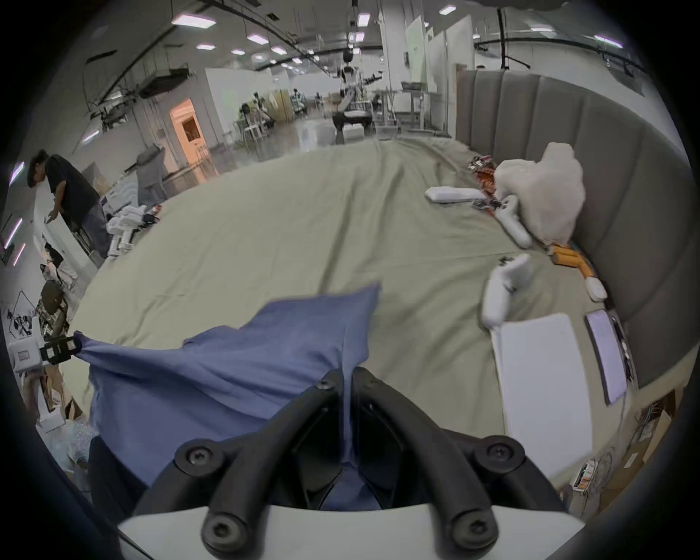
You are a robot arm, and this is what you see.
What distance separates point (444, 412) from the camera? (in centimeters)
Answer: around 17.2cm
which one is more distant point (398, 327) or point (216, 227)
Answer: point (216, 227)
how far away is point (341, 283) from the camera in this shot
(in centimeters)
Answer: around 29.4cm
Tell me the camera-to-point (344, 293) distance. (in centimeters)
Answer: around 28.2cm
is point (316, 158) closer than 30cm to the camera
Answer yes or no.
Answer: no
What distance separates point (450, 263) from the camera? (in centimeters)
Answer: around 29.2cm
